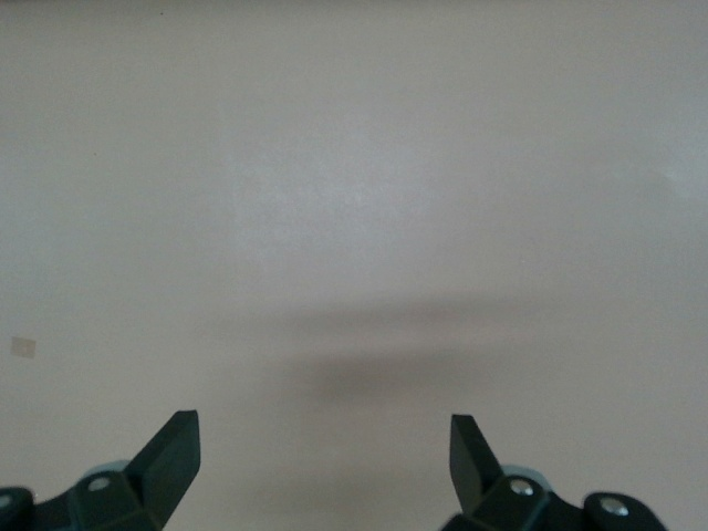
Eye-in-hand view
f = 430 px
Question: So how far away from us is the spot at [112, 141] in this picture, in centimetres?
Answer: Close to 52.7 cm.

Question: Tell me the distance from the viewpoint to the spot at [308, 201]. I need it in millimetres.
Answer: Somewhere near 530 mm.

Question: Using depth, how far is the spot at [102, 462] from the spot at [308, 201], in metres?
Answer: Close to 0.426 m.

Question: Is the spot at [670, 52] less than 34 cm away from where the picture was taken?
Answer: No

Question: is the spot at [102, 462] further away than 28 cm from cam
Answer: Yes

